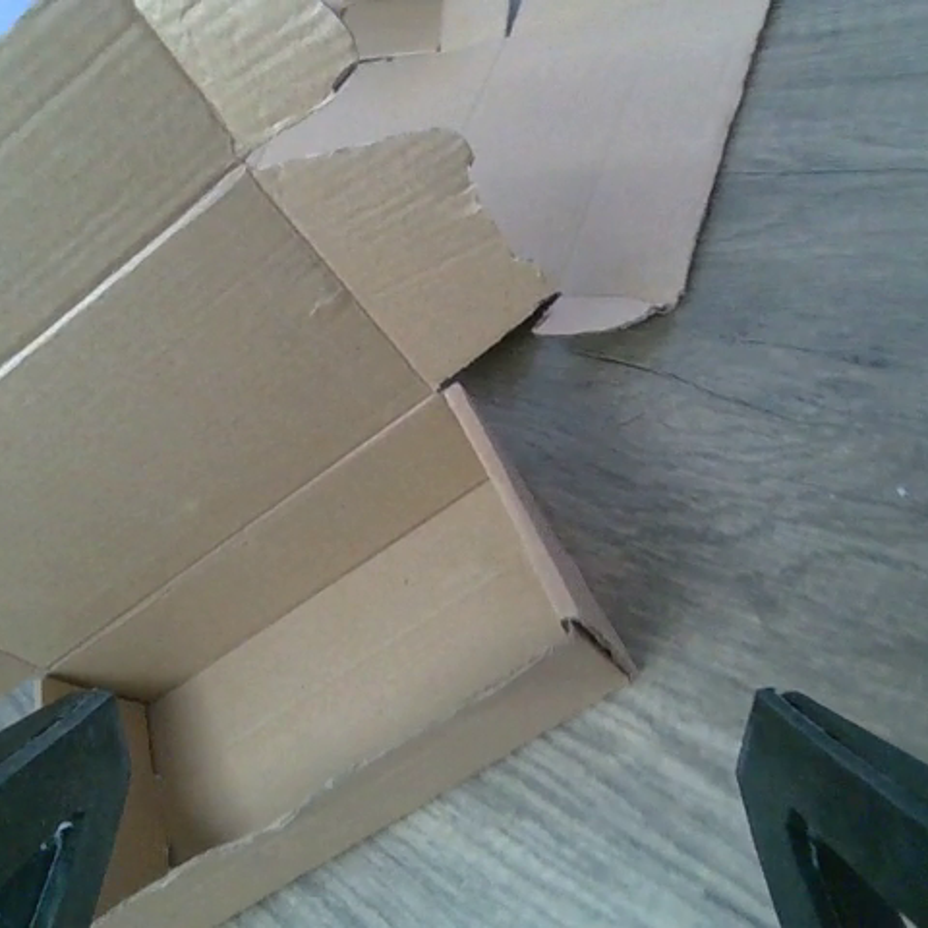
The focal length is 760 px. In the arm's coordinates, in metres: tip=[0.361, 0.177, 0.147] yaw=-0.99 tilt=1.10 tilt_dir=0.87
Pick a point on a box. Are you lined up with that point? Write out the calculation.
Box: pixel (144, 445)
Where the gripper would land if lowered vertically: (690, 851)
Offset right in the picture ≈ -0.103 m
Offset up in the picture ≈ 0.093 m
Picture right, in the arm's axes = (cos(yaw), sin(yaw)) = (cos(-0.99), sin(-0.99)) = (0.549, -0.836)
Picture up, in the arm's axes = (-sin(yaw), cos(yaw)) = (0.836, 0.549)
Move = offset right × picture right + offset up × picture up = -0.103 × (0.549, -0.836) + 0.093 × (0.836, 0.549) = (0.021, 0.137) m
Goal = tip + move = (0.361, 0.177) + (0.021, 0.137) = (0.382, 0.314) m
Length of the move = √(0.021² + 0.137²) = 0.139 m
Lined up (within 0.02 m)? 0.139 ≥ 0.02, so no
